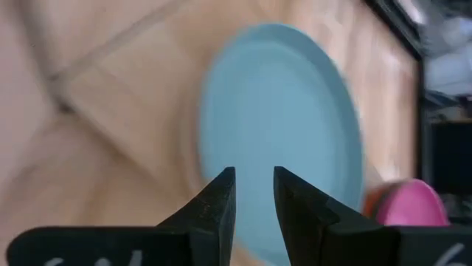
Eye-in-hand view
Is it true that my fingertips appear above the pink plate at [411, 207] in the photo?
Yes.
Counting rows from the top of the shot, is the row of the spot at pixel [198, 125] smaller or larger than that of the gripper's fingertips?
The row number is smaller for the spot at pixel [198, 125].
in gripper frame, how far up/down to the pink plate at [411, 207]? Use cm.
Shift 12.5 cm down.
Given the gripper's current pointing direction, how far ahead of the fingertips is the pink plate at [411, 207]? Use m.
0.139 m more.
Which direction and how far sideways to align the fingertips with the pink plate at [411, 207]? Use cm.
Around 20.2 cm right.
